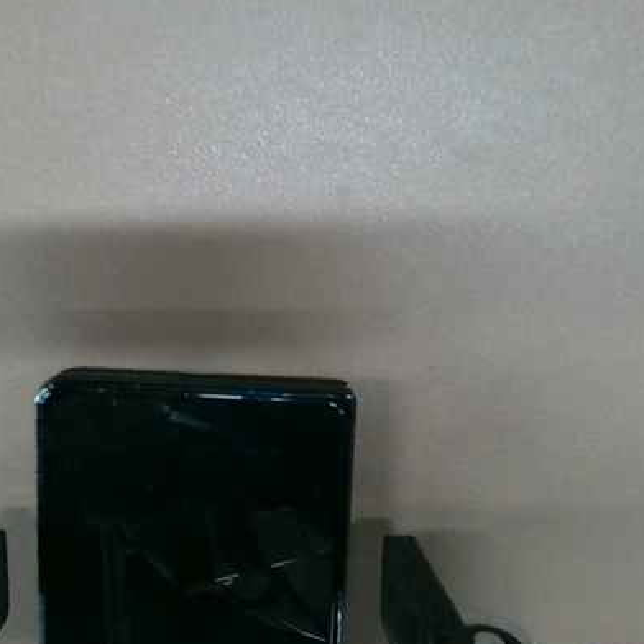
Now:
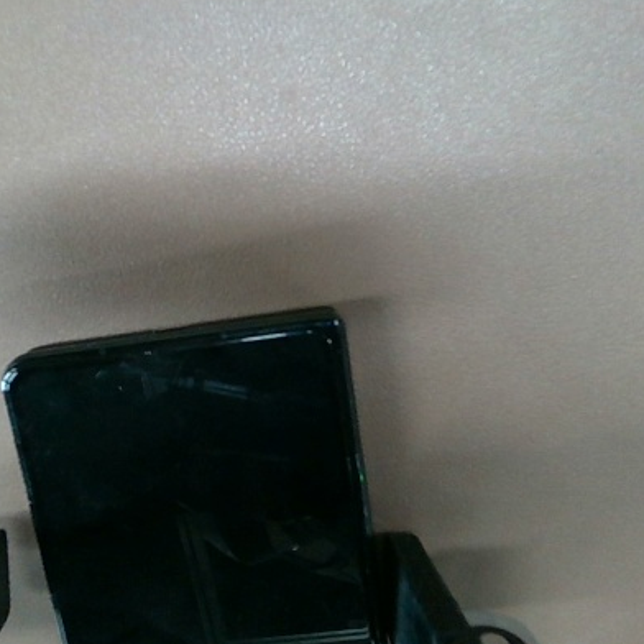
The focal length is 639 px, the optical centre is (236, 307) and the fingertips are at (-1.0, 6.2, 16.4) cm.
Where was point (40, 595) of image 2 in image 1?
[23, 600]
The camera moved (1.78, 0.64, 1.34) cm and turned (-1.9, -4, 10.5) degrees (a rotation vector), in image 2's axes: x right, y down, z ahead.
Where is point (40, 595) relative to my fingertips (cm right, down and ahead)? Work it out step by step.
Match in image 1: (23, 600)
Lens distortion: small
Corrected for the turn = (23, 600) rotated by (1.9, 4, -10.5) degrees = (127, 599)
Parallax in x = 127 - 40 = 87 px
Pixels from centre = 127 - 236 = -109 px
Depth = (focal length × move right - pixels from centre × move ahead) / parallax = (639 × 1.78 - (-109) × 1.34) / 87 = (1137.42 - (-146.06)) / 87 = 1283.48 / 87 = 14.8 cm
Right of the camera = (x - centre x) × depth / focal length = (40 - 236) × 14.8 / 639 = -4.5 cm
Down from the camera = (y - centre y) × depth / focal length = (595 - 307) × 14.8 / 639 = 6.7 cm
Offset = (right, down, depth) - fingertips = (-4.5, 6.7, 14.8) - (-1.0, 6.2, 16.4) = (-3.5, 0.5, -1.6) cm
Between the fingers? maybe
